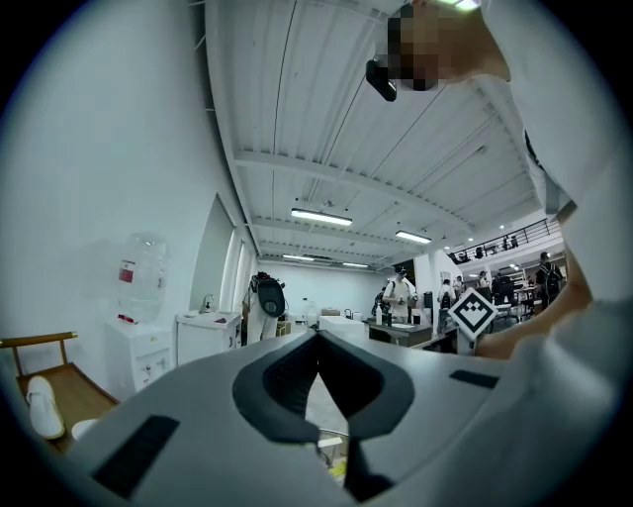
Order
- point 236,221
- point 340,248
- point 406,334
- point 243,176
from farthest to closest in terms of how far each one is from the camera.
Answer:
point 340,248 → point 236,221 → point 243,176 → point 406,334

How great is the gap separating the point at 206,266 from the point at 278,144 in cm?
214.1

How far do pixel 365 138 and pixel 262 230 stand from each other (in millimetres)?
3484

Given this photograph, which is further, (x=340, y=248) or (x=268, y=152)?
(x=340, y=248)

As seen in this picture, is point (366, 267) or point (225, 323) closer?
point (225, 323)

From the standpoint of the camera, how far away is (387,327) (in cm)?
187.1

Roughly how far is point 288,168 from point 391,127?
1441 millimetres

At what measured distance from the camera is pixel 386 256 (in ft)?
17.534

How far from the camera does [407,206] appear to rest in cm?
276.3

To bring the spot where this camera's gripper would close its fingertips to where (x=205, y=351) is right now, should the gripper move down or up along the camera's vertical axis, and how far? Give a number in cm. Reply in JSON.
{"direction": "down", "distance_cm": 89.0}

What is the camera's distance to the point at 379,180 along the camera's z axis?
87.66 inches

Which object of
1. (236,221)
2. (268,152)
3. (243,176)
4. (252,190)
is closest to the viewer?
(268,152)

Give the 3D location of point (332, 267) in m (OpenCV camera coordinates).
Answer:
(0.624, 0.484, 5.378)

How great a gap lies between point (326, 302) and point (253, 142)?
4.956m

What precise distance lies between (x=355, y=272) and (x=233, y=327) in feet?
15.427

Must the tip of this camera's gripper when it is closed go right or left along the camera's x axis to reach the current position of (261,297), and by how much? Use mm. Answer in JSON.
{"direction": "left", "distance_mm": 628}

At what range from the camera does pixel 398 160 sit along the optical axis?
70.49 inches

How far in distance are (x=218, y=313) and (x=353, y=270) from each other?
15.425 feet

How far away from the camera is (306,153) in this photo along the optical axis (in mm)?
1865

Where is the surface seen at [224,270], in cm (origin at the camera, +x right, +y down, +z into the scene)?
(-201.9, 35.8, 297.2)

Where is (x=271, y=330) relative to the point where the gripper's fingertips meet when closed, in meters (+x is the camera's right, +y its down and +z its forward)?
(-0.561, 0.895, 1.598)

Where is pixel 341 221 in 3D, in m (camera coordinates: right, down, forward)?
(0.515, -0.660, 2.879)

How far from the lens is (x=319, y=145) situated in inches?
67.61

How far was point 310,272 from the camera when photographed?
17.435 feet

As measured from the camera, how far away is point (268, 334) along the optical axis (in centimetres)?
169.1

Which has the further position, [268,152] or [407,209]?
[407,209]

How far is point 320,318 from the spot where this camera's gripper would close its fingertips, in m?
4.735
